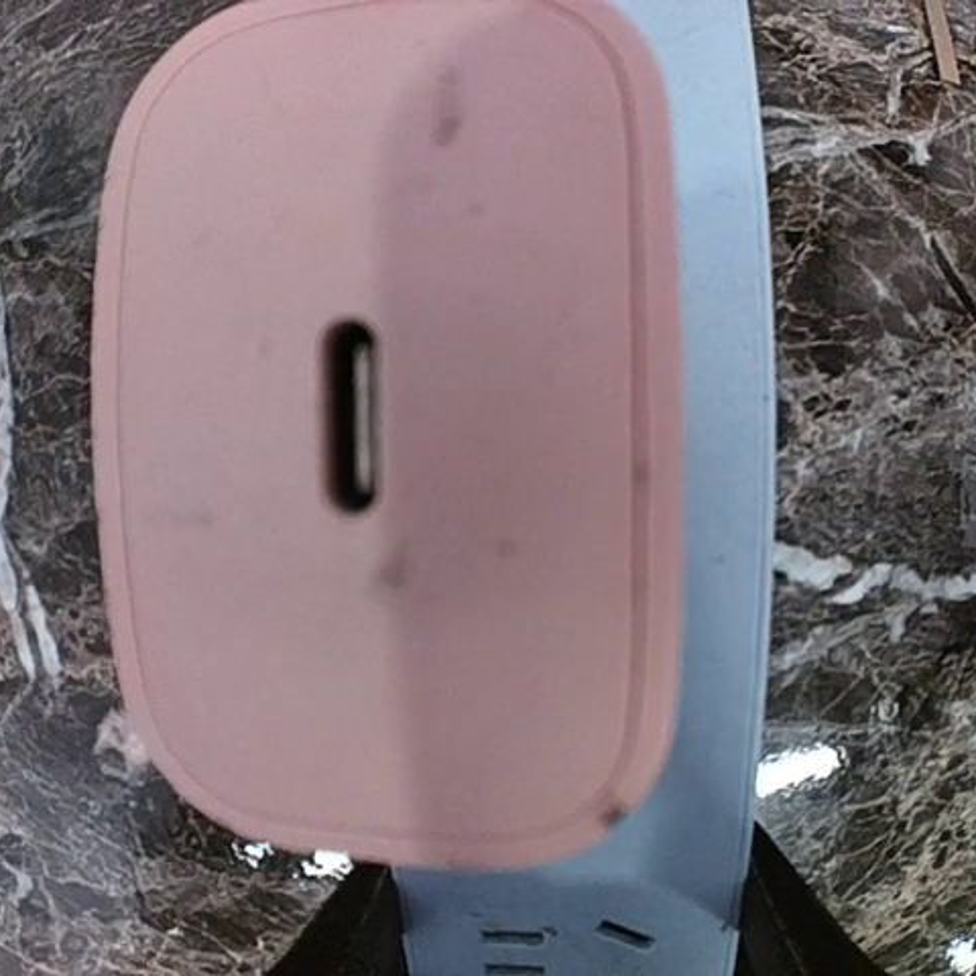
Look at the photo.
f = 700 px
Figure out the distance from the fingertips to the light blue power strip at column 645, row 903. I need it in millimeters. Answer: 17 mm
